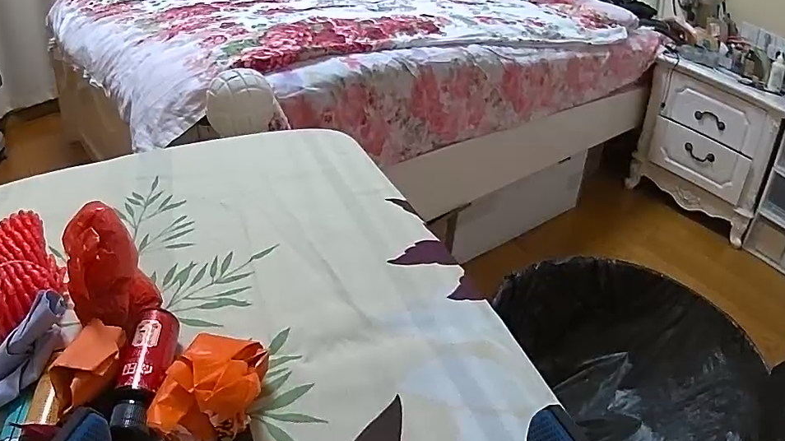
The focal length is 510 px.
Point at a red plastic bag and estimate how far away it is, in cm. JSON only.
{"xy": [101, 267], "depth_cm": 22.1}
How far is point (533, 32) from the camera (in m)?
1.065
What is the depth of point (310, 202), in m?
0.370
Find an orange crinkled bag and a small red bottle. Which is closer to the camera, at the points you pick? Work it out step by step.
Orange crinkled bag: pixel (212, 387), depth: about 18.6 cm
Small red bottle: pixel (142, 366), depth: about 21.4 cm
Depths: 18.6 < 21.4
Answer: orange crinkled bag
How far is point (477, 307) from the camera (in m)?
0.283
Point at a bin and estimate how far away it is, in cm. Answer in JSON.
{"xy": [648, 366], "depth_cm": 39.7}
